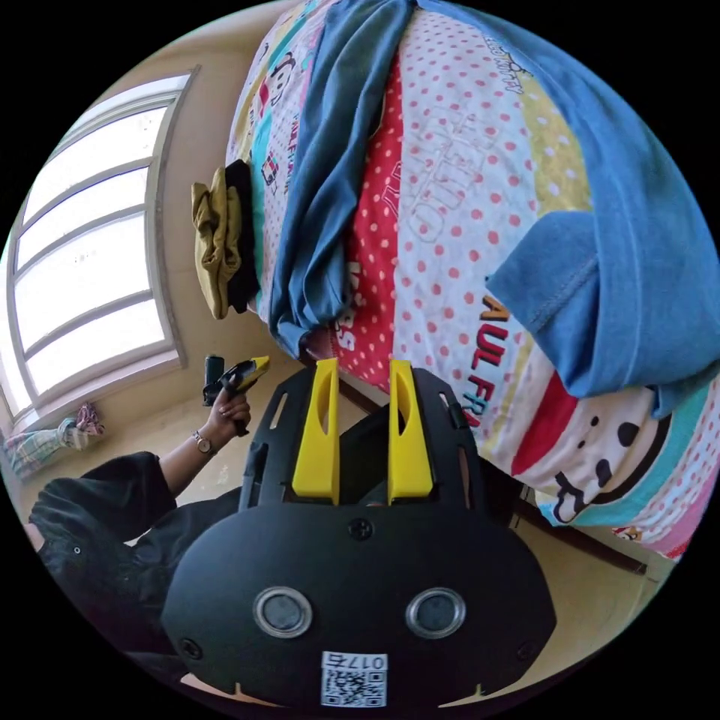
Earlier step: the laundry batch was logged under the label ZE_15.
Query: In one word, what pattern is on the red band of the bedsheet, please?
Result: Dots
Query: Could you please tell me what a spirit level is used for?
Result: A spirit level is used to check whether a surface is perfectly horizontal or vertical.
Query: What's the camera depth reading for the striped cartoon bedsheet at x=442, y=217 in centimeters?
Result: 11.9 cm
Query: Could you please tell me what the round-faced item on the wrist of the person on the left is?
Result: It is a wristwatch.
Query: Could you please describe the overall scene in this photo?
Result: A black gripper with yellow jaws is held in front of a bed covered with a colourful cartoon-print sheet, with blue fabric items lying on it. To the left, a person in dark clothing holds up another black and yellow device near a bright window. A folded mustard-coloured item sits at the edge of the bed.
Query: What depth would a depth sensor at the camera report for the mustard garment at x=212, y=244 in centimeters?
Result: 29.1 cm
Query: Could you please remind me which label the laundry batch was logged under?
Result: The laundry batch was logged under the label ZE_15.
